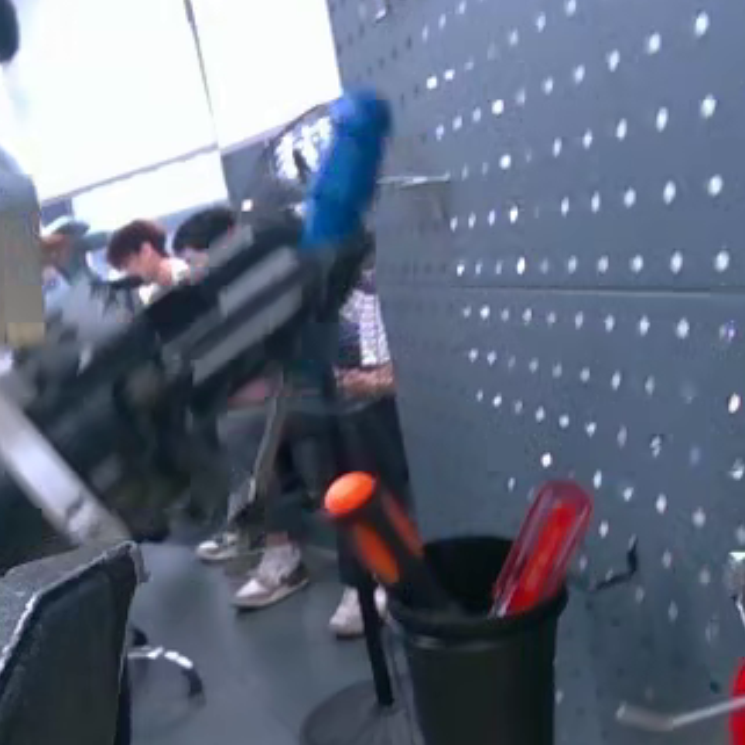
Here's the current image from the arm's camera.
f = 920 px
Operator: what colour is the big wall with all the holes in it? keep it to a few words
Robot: dark bluish grey
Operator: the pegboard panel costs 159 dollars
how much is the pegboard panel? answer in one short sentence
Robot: the pegboard panel costs 159 dollars.
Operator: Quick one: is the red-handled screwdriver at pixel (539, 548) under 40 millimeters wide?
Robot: Yes
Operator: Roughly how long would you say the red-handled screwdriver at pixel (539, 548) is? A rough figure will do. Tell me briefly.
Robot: About 60 millimeters, I think.
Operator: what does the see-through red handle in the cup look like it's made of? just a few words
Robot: clear red plastic
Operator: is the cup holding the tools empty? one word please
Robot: no
